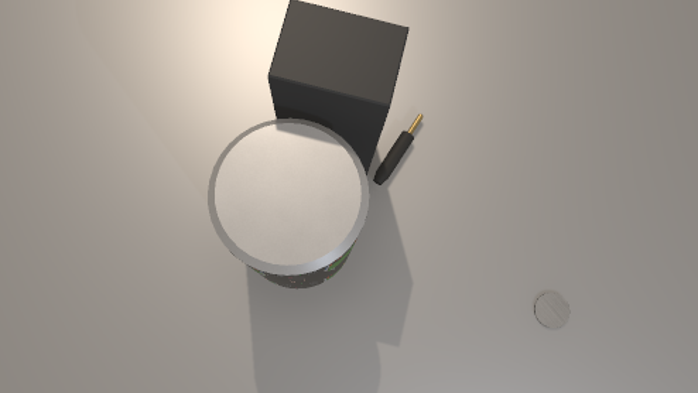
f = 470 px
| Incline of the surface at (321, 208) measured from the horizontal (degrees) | 0° |
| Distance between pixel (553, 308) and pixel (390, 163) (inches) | 6 inches |
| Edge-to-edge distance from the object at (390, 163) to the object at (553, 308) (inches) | 5 inches |
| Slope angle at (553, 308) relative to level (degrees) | 0° |
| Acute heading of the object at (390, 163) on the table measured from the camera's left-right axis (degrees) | 57° |
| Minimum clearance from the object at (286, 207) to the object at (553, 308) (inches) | 5 inches |
